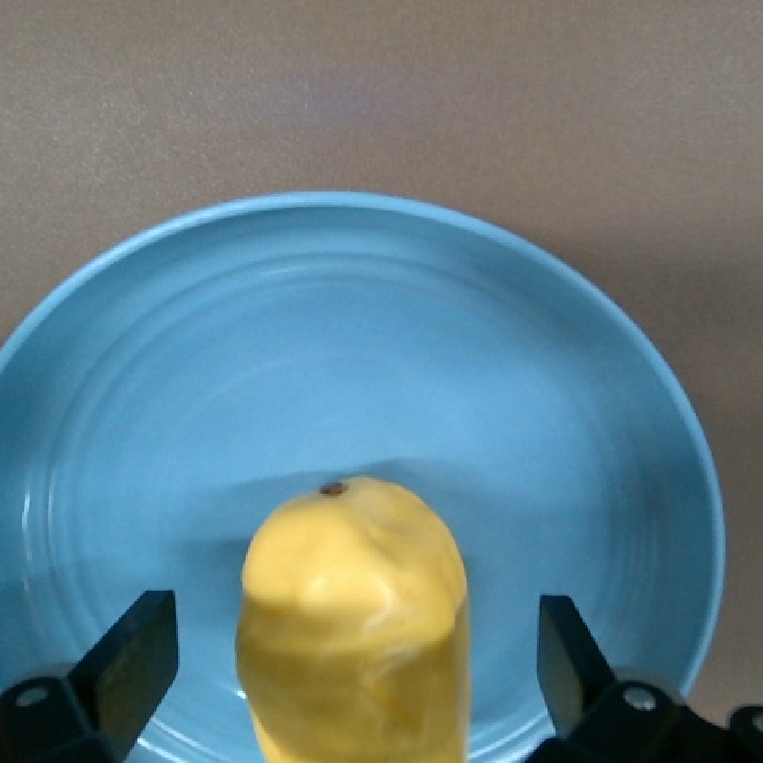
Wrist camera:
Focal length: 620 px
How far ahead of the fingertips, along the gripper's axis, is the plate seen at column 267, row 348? Ignoring sideways offset, the plate seen at column 267, row 348 is ahead of the fingertips along the approach axis by 0.005 metres.
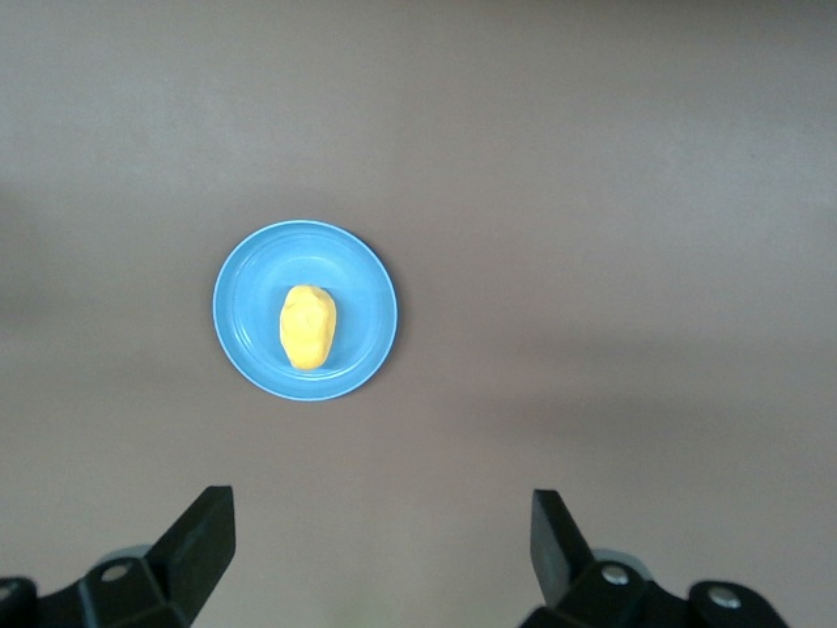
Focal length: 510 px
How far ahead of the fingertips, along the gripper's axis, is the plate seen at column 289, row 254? Ignoring sideways offset, the plate seen at column 289, row 254 is ahead of the fingertips along the approach axis by 0.400 metres.
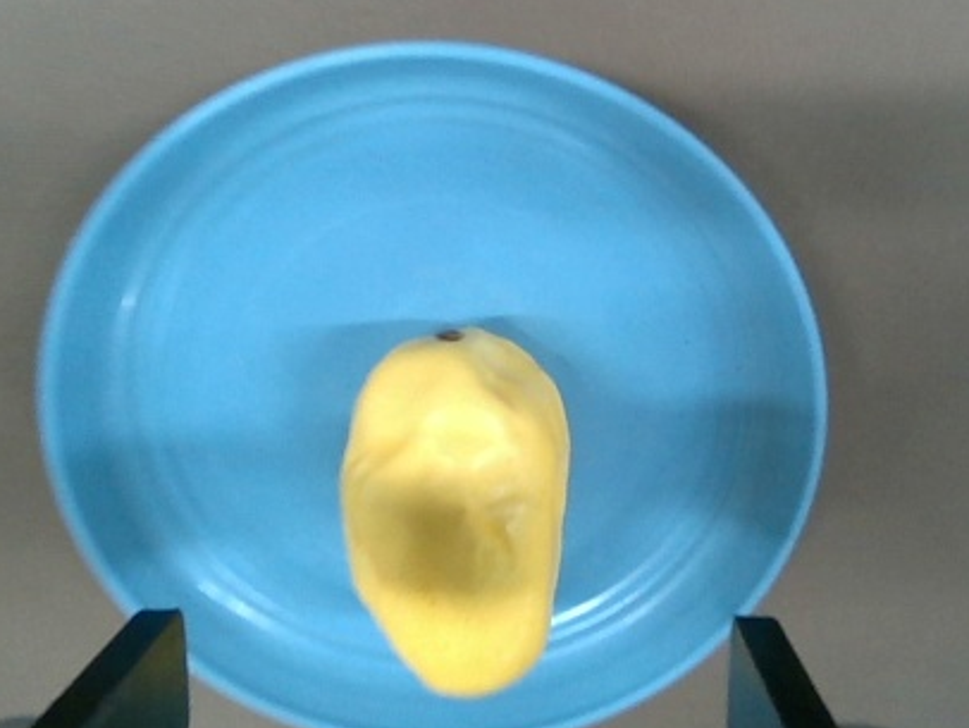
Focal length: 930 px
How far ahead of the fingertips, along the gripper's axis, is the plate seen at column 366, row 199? Ignoring sideways offset, the plate seen at column 366, row 199 is ahead of the fingertips along the approach axis by 0.081 metres.
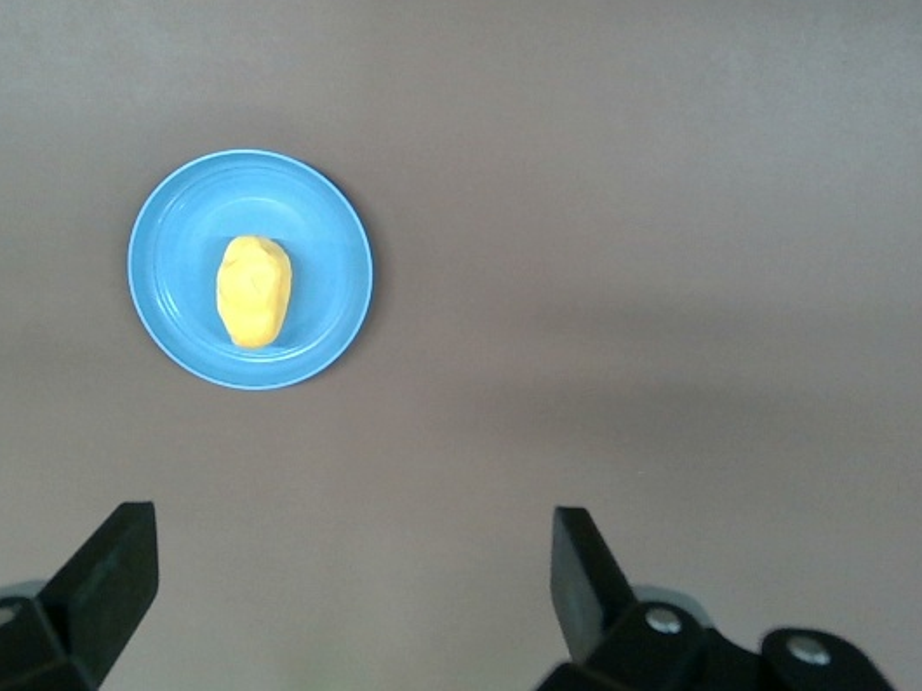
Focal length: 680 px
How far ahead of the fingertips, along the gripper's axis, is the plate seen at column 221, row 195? Ignoring sideways offset, the plate seen at column 221, row 195 is ahead of the fingertips along the approach axis by 0.401 metres.
